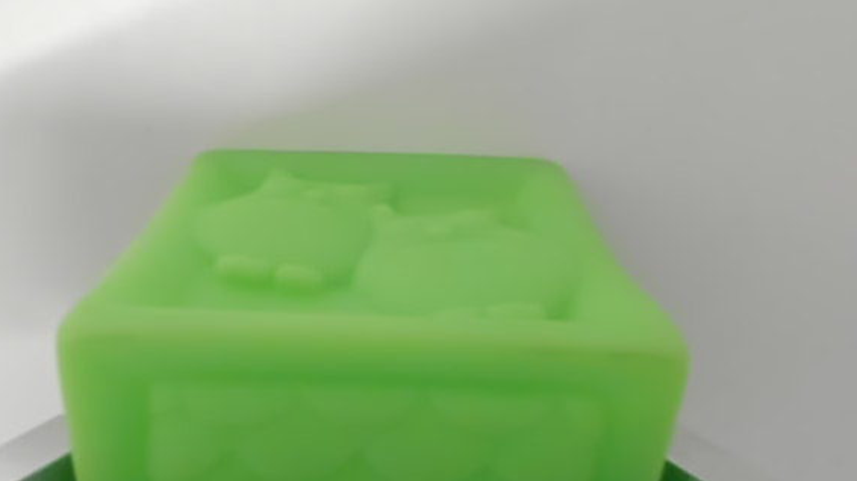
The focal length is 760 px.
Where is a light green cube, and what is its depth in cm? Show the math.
Pixel: (336, 341)
Opposite edges: (59, 341), (680, 341)
Apparent size = 680 - 59 = 621 px
Physical size: about 5.7 cm
Depth = focal length * physical size / apparent size = 760 * 5.7 / 621 = 7.0 cm
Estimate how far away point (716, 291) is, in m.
0.119
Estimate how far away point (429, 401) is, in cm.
7.3
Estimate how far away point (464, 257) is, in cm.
8.3
